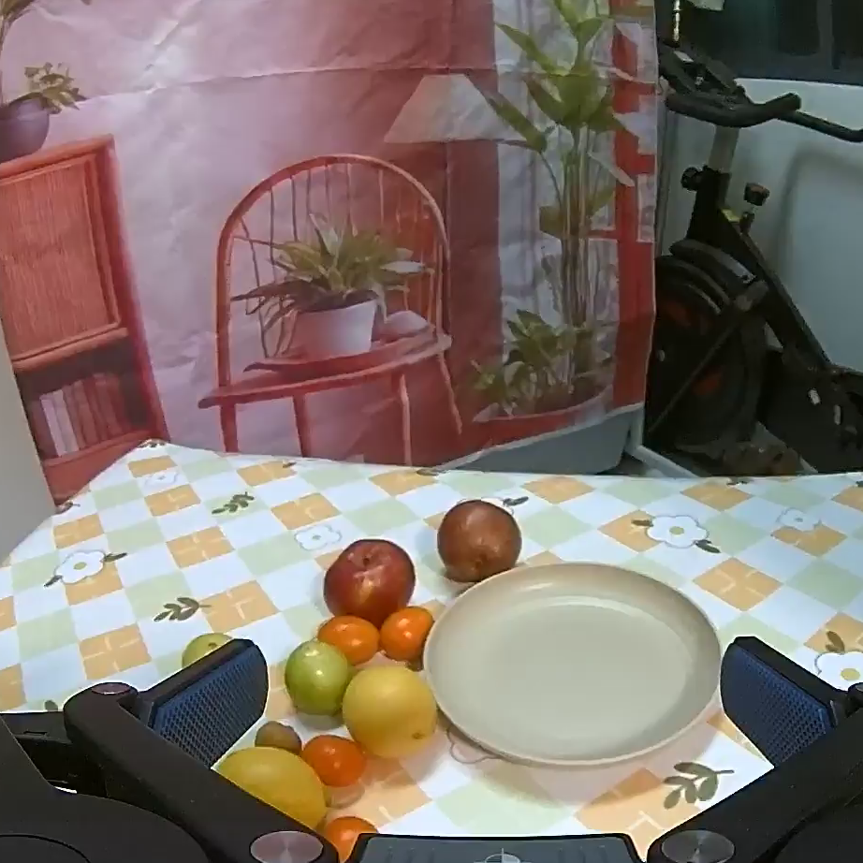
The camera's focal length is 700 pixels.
(1) What does the lemon at (x=387, y=702) measure across? [mm]
Solution: 55 mm
(2) Please work out how wide the red apple at (x=372, y=579) is. [mm]
Solution: 62 mm
(3) Please determine how far apart the exercise bike at (x=747, y=394) and the red apple at (x=372, y=579) are. [mm]
Solution: 1176 mm
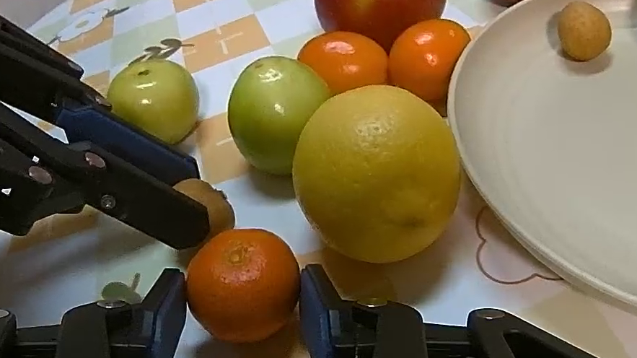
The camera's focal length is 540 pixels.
(4) Please determine how far apart the tangerine at (x=244, y=275) and the lemon at (x=376, y=158) are. [mm]
Solution: 49 mm
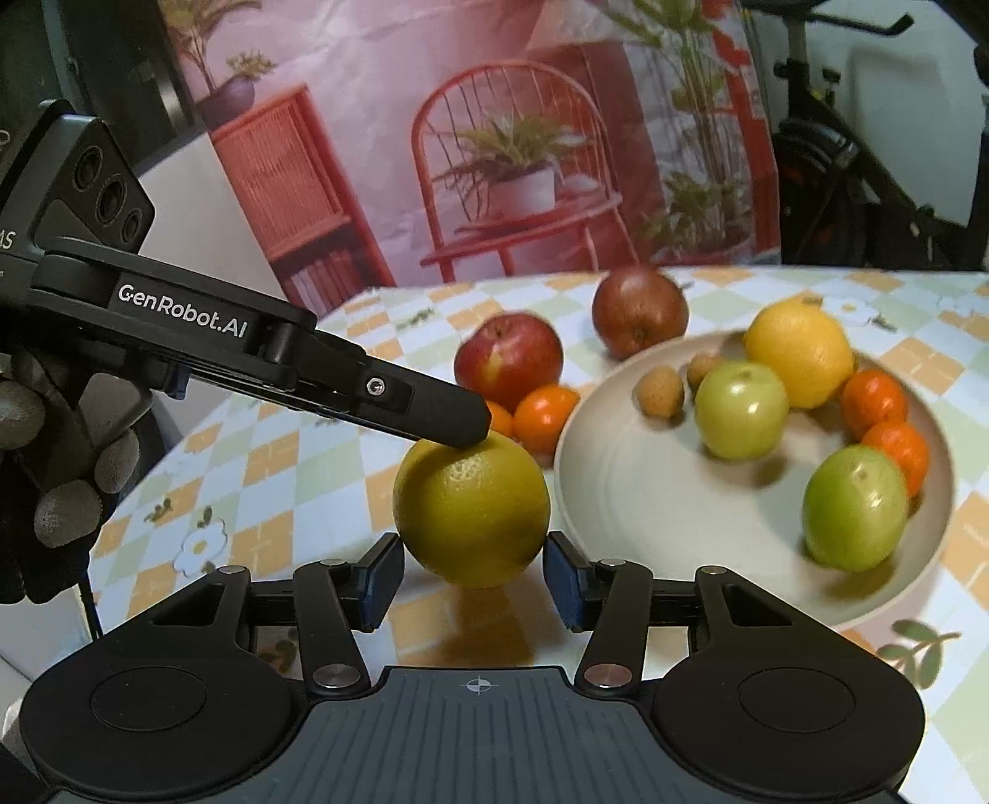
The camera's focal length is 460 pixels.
(5) Please determine how far apart the beige plate at (x=640, y=492) and the yellow citrus at (x=471, y=512) are. [mm]
Solution: 111 mm
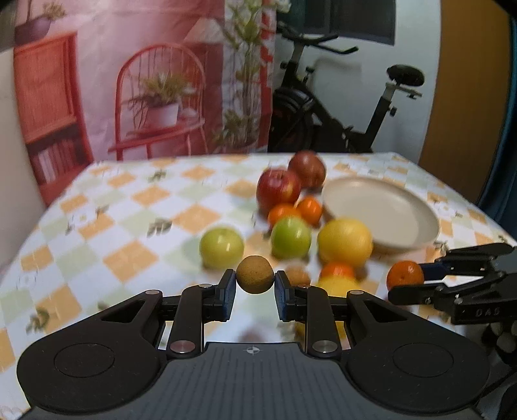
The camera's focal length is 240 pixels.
(6) Please determine how far apart the exercise bike at (x=293, y=130) and the plate at (x=401, y=222) are. [mm]
Solution: 1188 mm
